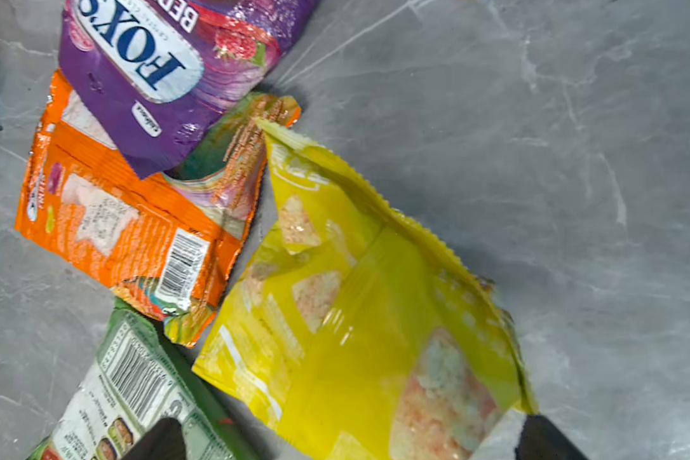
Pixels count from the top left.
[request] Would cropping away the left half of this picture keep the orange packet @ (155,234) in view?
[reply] no
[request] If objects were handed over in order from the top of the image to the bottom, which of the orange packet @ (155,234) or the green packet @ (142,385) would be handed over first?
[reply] the orange packet
